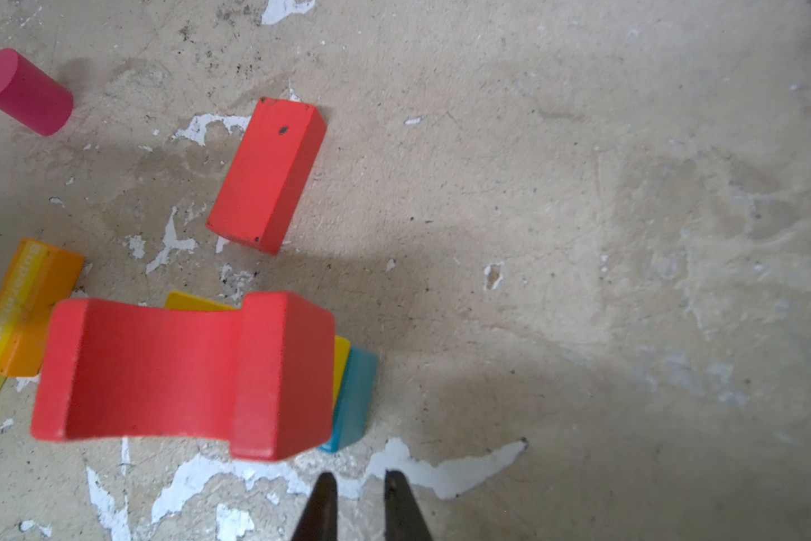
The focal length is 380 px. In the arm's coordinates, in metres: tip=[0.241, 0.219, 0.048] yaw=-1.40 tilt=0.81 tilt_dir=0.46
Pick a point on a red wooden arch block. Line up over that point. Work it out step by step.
Red wooden arch block: at (146, 371)
Going straight down, the gripper lands at: (385, 470)
Gap right in the image ~ -0.043 m
Gap up in the image ~ 0.027 m
Image right, in the arm's axes = (cos(yaw), sin(yaw)) = (cos(-1.40), sin(-1.40)) = (0.170, -0.985)
Image up, in the arm's axes = (-sin(yaw), cos(yaw)) = (0.985, 0.170)
Move = gap right * image right + gap up * image up = -0.043 * (0.170, -0.985) + 0.027 * (0.985, 0.170) = (0.019, 0.047) m
New position = tip + move = (0.241, 0.219) + (0.019, 0.047) = (0.260, 0.266) m
Distance to move = sqrt(0.019**2 + 0.047**2) = 0.051 m
Lined up before moving (within 0.02 m)? 0.051 >= 0.02, so no
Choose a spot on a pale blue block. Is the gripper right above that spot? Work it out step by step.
Pale blue block: at (359, 375)
Going straight down, the gripper lands at: (385, 470)
Gap right in the image ~ -0.004 m
Gap up in the image ~ 0.028 m
Image right, in the arm's axes = (cos(yaw), sin(yaw)) = (cos(-1.40), sin(-1.40)) = (0.170, -0.985)
Image up, in the arm's axes = (-sin(yaw), cos(yaw)) = (0.985, 0.170)
Move = gap right * image right + gap up * image up = -0.004 * (0.170, -0.985) + 0.028 * (0.985, 0.170) = (0.027, 0.009) m
New position = tip + move = (0.241, 0.219) + (0.027, 0.009) = (0.268, 0.228) m
Distance to move = sqrt(0.027**2 + 0.009**2) = 0.028 m
Lined up (within 0.02 m)? 0.028 >= 0.02, so no
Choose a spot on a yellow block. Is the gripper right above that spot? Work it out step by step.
Yellow block: at (45, 268)
Going straight down, the gripper lands at: (385, 470)
Gap right in the image ~ -0.156 m
Gap up in the image ~ 0.078 m
Image right, in the arm's axes = (cos(yaw), sin(yaw)) = (cos(-1.40), sin(-1.40)) = (0.170, -0.985)
Image up, in the arm's axes = (-sin(yaw), cos(yaw)) = (0.985, 0.170)
Move = gap right * image right + gap up * image up = -0.156 * (0.170, -0.985) + 0.078 * (0.985, 0.170) = (0.050, 0.167) m
New position = tip + move = (0.241, 0.219) + (0.050, 0.167) = (0.291, 0.386) m
Distance to move = sqrt(0.050**2 + 0.167**2) = 0.174 m
Lined up (within 0.02 m)? 0.174 >= 0.02, so no
